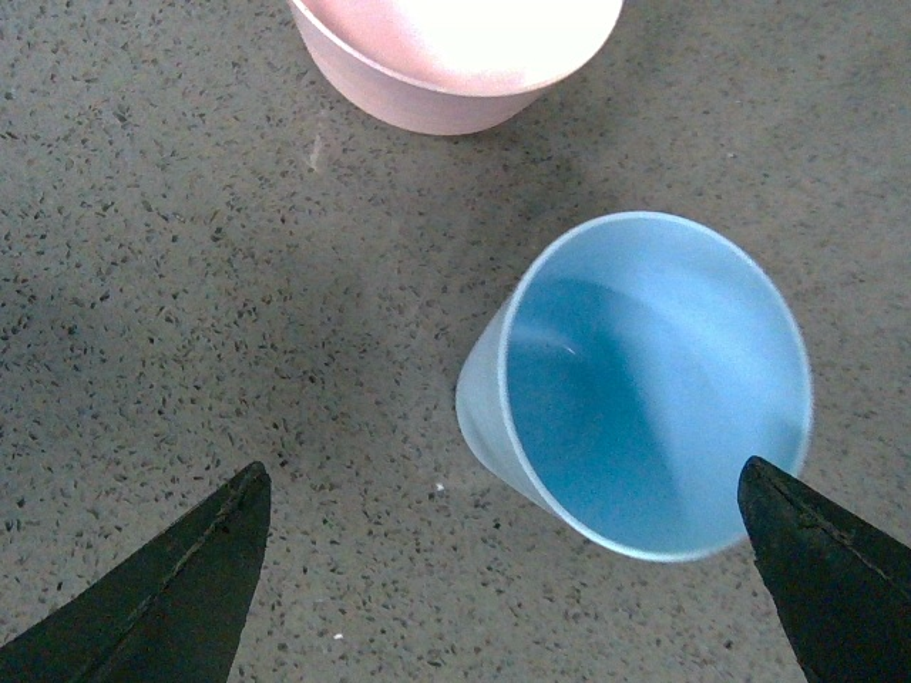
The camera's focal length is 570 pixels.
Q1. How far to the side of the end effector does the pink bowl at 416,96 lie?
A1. About 2.1 cm to the left, I think.

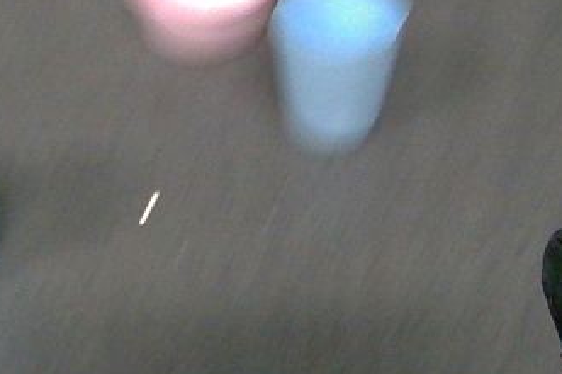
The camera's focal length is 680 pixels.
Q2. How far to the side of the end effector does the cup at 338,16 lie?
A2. About 7.5 cm to the right, I think.

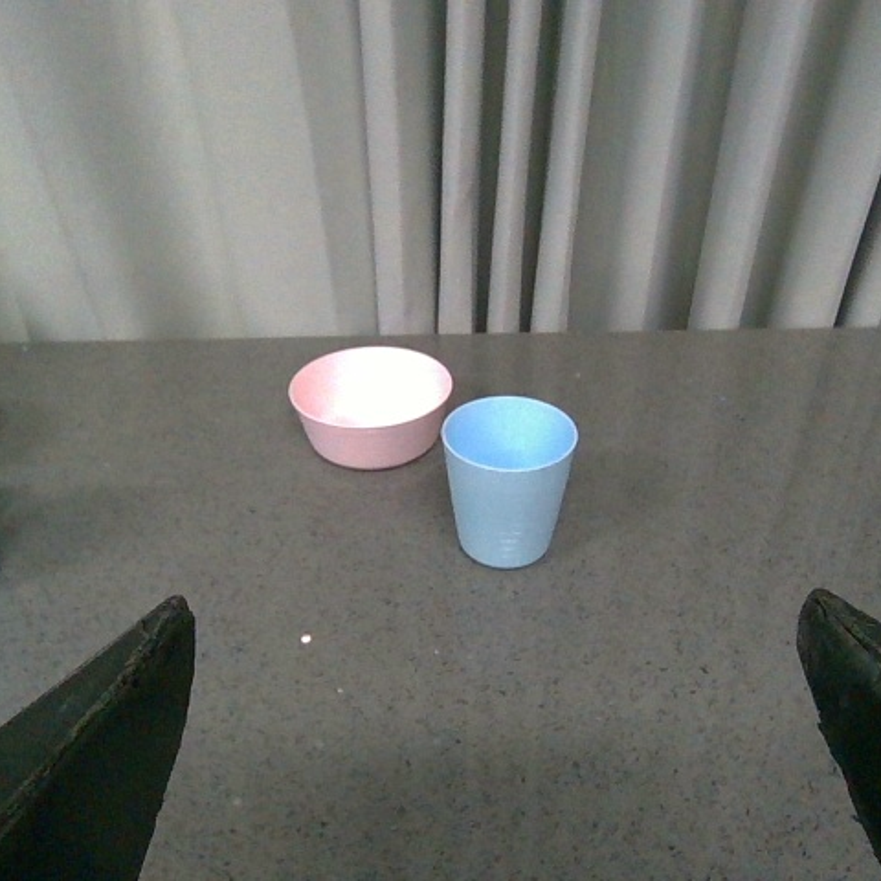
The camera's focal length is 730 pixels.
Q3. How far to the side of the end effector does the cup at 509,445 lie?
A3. About 3.8 cm to the right, I think.

